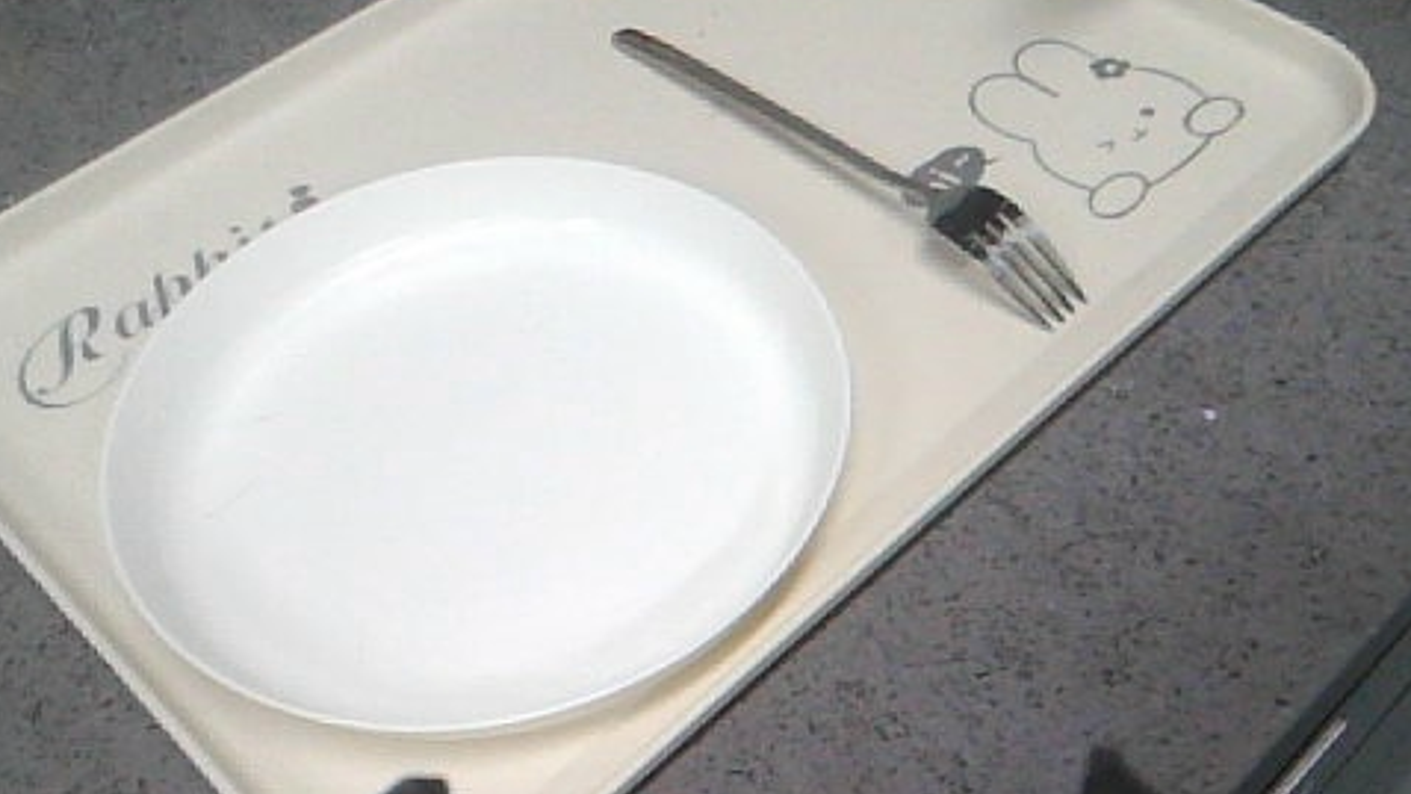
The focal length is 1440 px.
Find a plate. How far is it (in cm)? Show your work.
Position in the image: (488, 438)
Edges: (107, 447), (845, 447)
Size in pixels = 845 - 107 = 738 px
Actual size ~ 18.2 cm
Distance from the camera = focal length * actual size / size in pixels = 1440 * 18.2 / 738 = 35.5 cm
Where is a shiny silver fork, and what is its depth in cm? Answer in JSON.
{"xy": [972, 216], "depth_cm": 39.6}
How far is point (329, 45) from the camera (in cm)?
46.5
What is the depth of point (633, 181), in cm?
40.7
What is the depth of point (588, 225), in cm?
41.1
